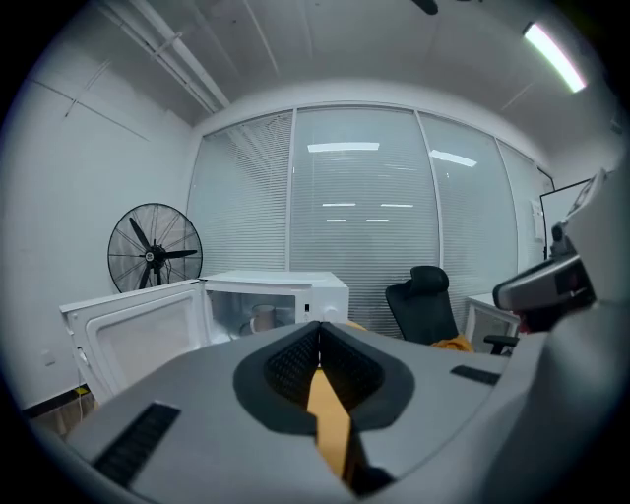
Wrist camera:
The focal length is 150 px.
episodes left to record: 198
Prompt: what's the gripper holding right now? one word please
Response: nothing

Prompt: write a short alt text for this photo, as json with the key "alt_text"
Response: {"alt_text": "fisheye view over a gripper toward a white microwave in a room with a black fan, an office chair and glass panels with blinds"}

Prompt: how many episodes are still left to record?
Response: 198 episodes

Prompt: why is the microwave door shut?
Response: it isn't shut, the microwave door is wide open.

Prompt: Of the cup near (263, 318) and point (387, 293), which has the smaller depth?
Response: The cup near (263, 318)

